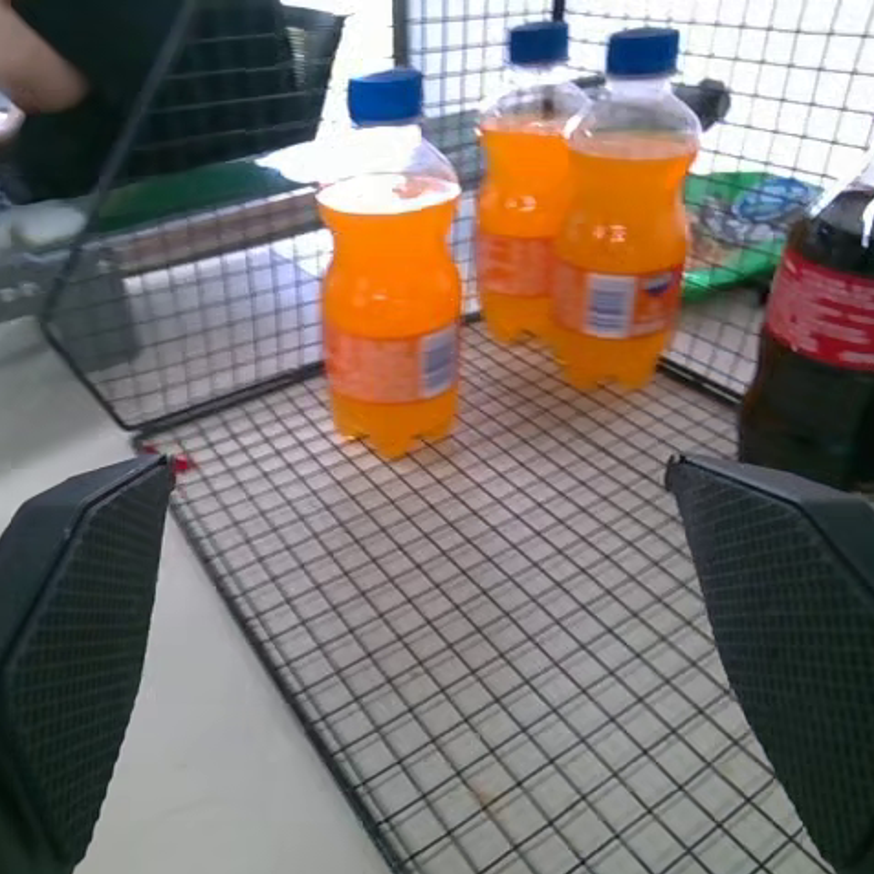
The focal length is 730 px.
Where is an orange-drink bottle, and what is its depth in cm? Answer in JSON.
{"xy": [622, 246], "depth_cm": 32.8}
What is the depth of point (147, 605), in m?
0.09
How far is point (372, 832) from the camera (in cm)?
20.2
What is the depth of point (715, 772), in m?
0.21
